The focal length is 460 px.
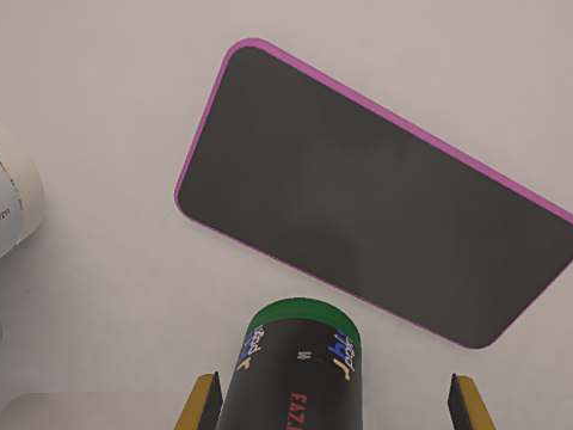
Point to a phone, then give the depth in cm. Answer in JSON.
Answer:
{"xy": [369, 200], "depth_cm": 17.7}

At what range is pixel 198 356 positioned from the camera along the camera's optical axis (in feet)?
0.775

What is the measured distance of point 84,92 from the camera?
18.3 cm

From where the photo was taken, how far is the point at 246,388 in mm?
169

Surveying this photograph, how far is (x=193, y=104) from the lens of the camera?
0.179 m

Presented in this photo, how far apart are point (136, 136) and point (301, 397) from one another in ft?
0.384

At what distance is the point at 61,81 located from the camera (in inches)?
7.19

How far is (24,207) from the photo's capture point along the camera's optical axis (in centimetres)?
19.3

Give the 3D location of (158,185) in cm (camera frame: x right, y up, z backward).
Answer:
(-5.2, 1.1, -19.6)

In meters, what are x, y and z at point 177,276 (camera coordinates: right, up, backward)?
(-0.050, -0.029, -0.215)

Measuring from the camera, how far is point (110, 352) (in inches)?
9.55

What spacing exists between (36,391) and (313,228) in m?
0.193

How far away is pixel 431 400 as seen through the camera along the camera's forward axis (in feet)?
0.755
